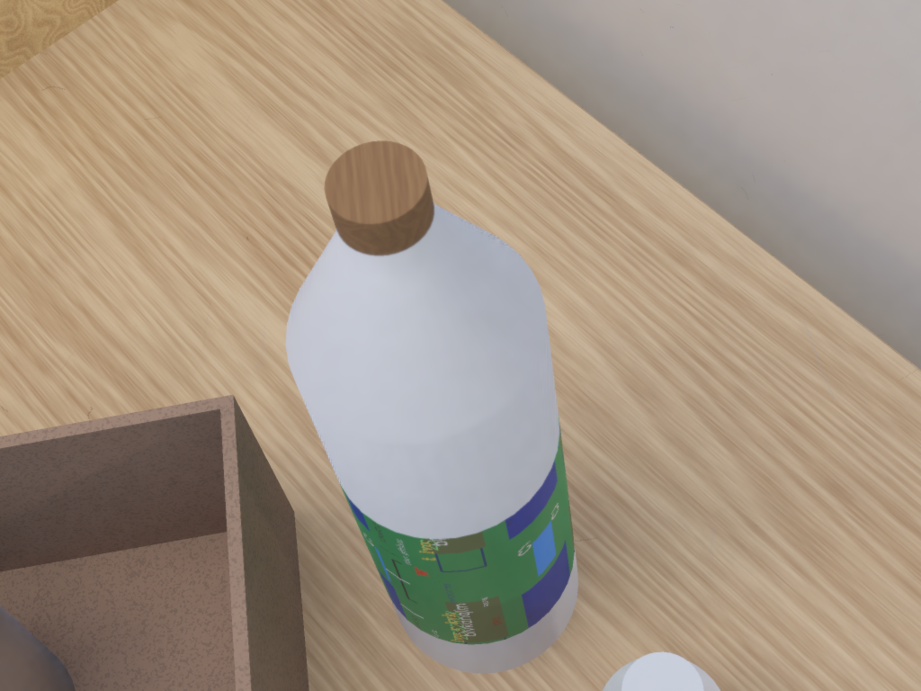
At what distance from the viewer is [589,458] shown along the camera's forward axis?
27.59 inches

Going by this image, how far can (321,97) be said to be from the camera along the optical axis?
33.18 inches

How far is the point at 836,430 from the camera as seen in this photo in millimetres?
693

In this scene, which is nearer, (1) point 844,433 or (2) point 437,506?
(2) point 437,506

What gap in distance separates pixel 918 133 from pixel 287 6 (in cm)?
41.1

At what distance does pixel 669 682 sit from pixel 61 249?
1.479ft

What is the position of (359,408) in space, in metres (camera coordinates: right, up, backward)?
(-0.032, -0.020, -0.451)

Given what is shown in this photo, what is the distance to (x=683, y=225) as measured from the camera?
2.512ft

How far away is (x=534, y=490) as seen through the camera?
522 millimetres

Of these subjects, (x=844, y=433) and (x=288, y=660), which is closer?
(x=288, y=660)

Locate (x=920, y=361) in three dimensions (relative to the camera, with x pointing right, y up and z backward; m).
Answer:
(0.250, -0.009, -0.774)

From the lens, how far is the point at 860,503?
672 mm

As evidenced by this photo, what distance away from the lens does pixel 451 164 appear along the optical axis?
80.6cm

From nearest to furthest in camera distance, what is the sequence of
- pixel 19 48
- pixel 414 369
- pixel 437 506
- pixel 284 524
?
pixel 414 369
pixel 437 506
pixel 284 524
pixel 19 48

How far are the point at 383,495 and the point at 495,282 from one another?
0.307 ft

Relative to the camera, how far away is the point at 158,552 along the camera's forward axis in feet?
2.291

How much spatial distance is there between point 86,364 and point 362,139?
0.662 ft
